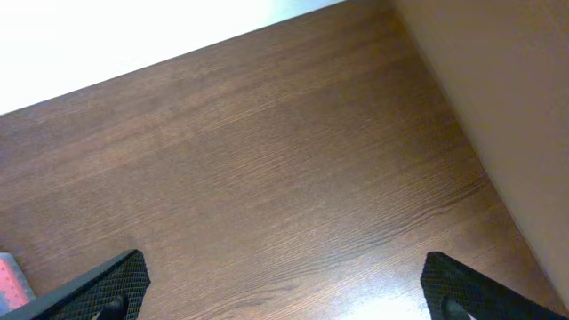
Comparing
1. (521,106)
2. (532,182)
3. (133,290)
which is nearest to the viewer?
(133,290)

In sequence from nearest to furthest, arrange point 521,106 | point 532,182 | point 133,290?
point 133,290
point 521,106
point 532,182

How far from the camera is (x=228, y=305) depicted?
0.41 metres

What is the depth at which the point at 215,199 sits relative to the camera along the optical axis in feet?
1.46

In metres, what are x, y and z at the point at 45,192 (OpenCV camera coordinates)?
(-0.355, 0.050, 0.429)

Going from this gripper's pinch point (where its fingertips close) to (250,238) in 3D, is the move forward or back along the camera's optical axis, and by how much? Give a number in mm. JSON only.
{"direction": "forward", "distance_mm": 340}

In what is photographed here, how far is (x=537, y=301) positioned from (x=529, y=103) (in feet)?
1.02

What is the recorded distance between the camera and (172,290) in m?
0.41

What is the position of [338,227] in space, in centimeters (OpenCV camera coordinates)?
(8.7, 10.6, 44.8)

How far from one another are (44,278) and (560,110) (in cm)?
70.3

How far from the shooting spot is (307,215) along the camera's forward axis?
0.45 metres

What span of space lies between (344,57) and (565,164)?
1.134ft

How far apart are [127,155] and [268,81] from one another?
10.15 inches

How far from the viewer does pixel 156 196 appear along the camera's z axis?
17.29 inches

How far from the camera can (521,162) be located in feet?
1.36

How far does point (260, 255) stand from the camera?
1.412ft

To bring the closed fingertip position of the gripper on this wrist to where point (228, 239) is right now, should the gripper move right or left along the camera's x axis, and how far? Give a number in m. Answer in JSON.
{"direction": "left", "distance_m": 0.081}

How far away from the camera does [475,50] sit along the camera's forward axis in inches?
16.40

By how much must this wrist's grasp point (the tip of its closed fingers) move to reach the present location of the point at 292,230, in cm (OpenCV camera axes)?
(1.7, 7.5, 34.7)

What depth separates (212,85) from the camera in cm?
48.6

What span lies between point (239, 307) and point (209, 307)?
1.69 inches

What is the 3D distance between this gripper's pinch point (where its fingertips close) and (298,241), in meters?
0.36

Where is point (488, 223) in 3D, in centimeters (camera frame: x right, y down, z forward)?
(33.7, 10.5, 46.5)

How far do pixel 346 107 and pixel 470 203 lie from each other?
0.849ft

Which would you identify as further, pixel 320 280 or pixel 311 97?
pixel 311 97

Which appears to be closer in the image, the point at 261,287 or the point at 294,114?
the point at 261,287
